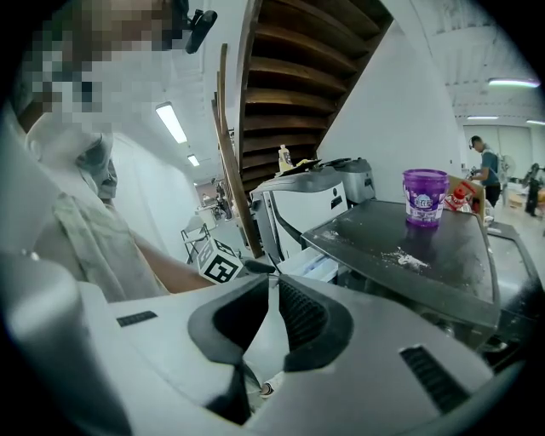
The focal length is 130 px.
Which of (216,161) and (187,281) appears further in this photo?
(216,161)

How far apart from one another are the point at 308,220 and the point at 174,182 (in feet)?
11.883

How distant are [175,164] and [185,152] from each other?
1.540 ft

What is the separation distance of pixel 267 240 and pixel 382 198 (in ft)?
4.559

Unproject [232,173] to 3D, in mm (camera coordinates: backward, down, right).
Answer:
(-1653, -544, -569)

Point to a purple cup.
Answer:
(425, 197)

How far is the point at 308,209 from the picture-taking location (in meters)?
0.711

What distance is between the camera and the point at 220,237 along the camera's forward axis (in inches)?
126.92

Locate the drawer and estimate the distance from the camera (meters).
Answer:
(317,266), 0.395 meters

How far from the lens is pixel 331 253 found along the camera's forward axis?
13.76 inches

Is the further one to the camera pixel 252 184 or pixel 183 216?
pixel 183 216

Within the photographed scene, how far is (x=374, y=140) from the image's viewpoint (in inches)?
43.67

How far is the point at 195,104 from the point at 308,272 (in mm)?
2711

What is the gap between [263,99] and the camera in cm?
94.9

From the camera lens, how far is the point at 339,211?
0.812m

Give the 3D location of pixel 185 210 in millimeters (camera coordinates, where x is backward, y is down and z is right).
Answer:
(-3046, -65, -2415)

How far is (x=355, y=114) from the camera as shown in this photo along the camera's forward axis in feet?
3.823

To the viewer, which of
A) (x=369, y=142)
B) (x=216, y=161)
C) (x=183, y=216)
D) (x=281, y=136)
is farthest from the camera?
(x=216, y=161)

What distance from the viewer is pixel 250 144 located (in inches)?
56.52
